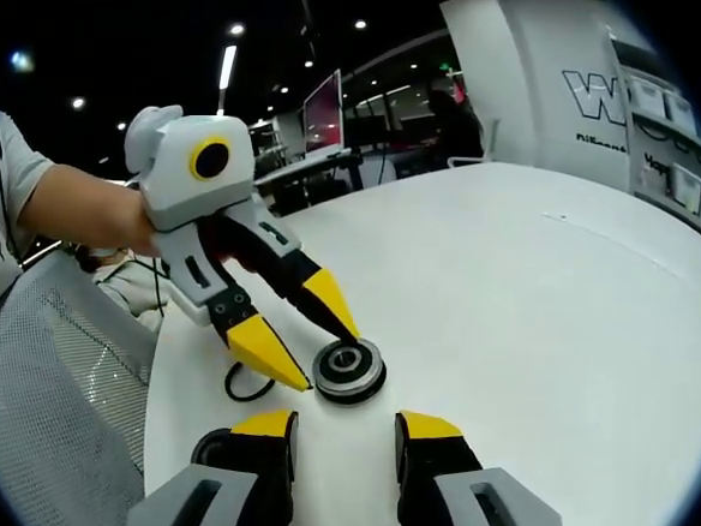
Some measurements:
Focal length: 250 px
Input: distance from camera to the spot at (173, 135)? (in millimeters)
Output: Approx. 101 mm
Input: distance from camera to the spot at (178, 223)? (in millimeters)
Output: Approx. 132 mm
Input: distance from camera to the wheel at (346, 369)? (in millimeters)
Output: Approx. 132 mm
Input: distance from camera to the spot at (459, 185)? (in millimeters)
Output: Approx. 559 mm
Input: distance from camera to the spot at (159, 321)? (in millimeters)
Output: Approx. 557 mm
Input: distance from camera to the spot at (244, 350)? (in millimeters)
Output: Approx. 112 mm
